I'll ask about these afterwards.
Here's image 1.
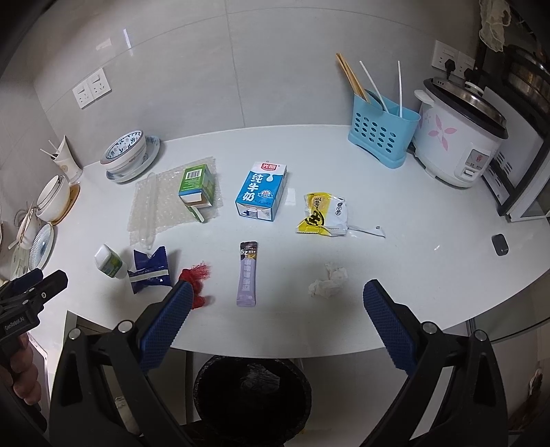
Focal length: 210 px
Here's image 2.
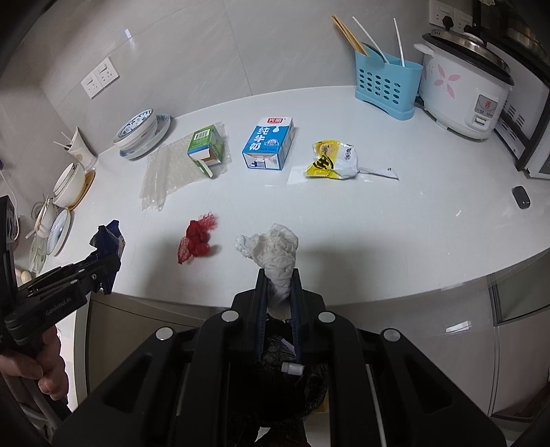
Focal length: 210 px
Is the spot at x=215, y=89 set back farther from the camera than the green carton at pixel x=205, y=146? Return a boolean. true
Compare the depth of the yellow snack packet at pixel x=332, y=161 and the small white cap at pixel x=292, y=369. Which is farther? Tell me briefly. The small white cap, by depth.
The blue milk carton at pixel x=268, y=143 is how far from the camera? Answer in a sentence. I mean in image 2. It's about 0.333 meters away.
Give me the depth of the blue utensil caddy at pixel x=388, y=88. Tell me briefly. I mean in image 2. Depth: 0.349 meters.
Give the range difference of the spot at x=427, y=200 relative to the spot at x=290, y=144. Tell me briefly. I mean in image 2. Roughly -0.101 meters.
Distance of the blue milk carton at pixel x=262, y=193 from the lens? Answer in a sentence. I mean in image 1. The camera is 0.351 meters from the blue milk carton at pixel x=262, y=193.
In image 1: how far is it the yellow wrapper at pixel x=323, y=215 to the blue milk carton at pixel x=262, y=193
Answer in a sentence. It comes to 0.110 meters.
